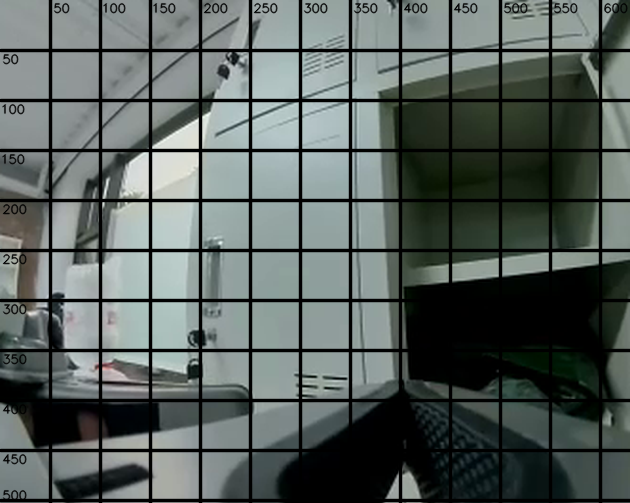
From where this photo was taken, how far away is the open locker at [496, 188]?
57.3 centimeters
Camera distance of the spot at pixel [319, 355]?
30.4 centimeters
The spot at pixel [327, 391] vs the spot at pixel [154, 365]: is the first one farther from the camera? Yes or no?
no
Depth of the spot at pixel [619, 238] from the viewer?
21.2 centimeters
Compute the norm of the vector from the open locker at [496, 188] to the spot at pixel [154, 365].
227.1 centimeters
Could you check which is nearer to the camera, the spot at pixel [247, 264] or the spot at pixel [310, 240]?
the spot at pixel [310, 240]
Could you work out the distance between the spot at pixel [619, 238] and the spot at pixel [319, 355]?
37.5 centimeters
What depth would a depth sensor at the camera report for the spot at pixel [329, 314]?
30.4 centimeters
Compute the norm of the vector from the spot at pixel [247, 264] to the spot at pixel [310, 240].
10.0 centimeters
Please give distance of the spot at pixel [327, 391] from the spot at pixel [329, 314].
8.3 centimeters
